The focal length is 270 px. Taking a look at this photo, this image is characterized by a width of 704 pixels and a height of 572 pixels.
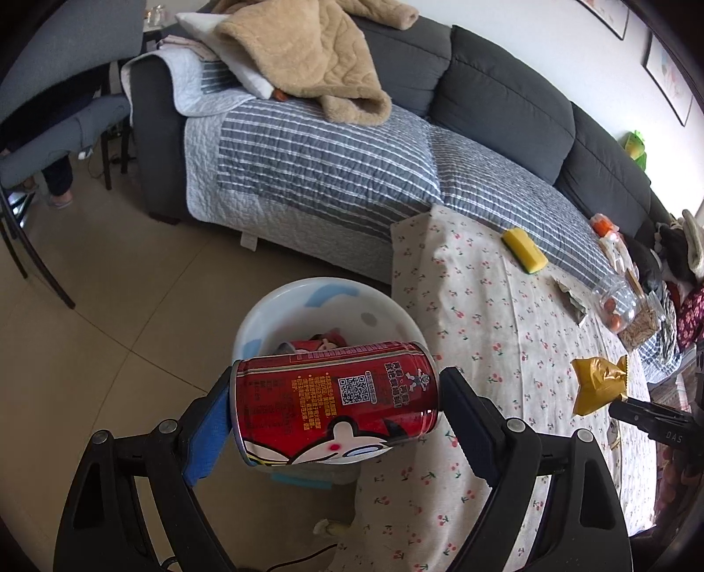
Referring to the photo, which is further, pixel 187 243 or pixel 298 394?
pixel 187 243

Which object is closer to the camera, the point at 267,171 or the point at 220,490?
the point at 220,490

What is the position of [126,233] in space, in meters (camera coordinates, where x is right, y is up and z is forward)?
(-0.658, 0.192, 0.606)

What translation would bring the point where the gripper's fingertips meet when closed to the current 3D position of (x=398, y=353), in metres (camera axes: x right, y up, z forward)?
(0.022, 0.012, -0.024)

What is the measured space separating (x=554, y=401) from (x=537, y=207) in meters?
0.45

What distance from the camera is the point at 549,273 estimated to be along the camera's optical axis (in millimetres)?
413

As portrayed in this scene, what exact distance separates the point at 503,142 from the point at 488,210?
0.52 metres

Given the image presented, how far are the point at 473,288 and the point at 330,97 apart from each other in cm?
43.1

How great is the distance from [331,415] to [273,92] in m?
0.59

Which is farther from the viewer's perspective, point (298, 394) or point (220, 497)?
point (220, 497)

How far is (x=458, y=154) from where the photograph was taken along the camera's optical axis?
55.2 cm

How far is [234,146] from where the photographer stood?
43.3 centimetres

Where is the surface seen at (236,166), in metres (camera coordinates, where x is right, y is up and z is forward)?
(-0.216, 0.261, 0.464)

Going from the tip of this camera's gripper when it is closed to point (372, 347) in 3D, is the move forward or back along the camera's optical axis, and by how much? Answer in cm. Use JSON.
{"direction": "back", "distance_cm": 2.0}

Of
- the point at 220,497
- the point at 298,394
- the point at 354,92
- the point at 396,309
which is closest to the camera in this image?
the point at 298,394

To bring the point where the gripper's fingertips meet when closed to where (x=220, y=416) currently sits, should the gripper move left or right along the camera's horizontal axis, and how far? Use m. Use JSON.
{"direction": "left", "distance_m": 0.045}

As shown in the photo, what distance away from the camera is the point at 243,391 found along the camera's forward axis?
0.299 feet

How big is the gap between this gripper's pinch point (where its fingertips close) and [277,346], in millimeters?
198

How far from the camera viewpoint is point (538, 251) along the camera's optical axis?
0.39m

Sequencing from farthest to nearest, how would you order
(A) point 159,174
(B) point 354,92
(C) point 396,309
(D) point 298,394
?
(A) point 159,174, (B) point 354,92, (C) point 396,309, (D) point 298,394

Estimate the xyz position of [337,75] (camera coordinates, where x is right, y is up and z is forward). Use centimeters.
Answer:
(-1.6, 52.8, 48.5)

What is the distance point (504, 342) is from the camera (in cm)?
27.7

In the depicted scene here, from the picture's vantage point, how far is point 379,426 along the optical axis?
91 mm

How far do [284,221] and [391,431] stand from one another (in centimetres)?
52.0

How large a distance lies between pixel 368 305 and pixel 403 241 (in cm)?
20.7

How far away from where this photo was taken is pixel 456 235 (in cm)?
38.2

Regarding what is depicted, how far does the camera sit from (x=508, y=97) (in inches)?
23.76
